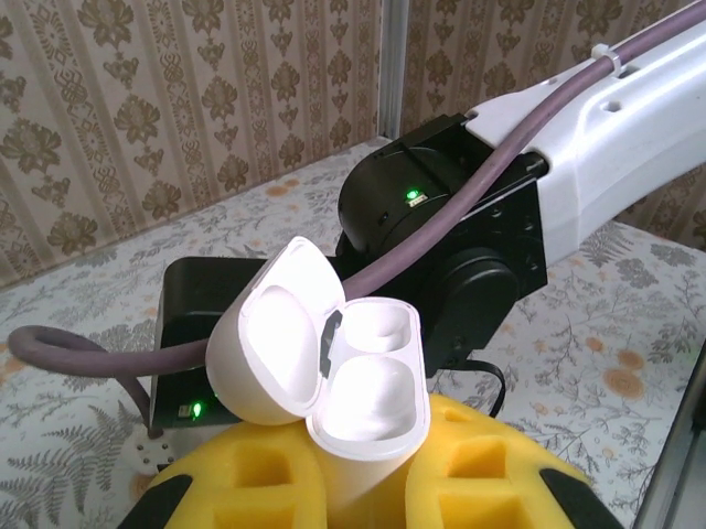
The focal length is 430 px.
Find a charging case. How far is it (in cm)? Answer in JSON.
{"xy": [356, 388], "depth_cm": 8.2}
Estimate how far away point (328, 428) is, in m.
0.07
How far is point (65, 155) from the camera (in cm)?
59.1
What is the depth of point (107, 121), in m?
0.61
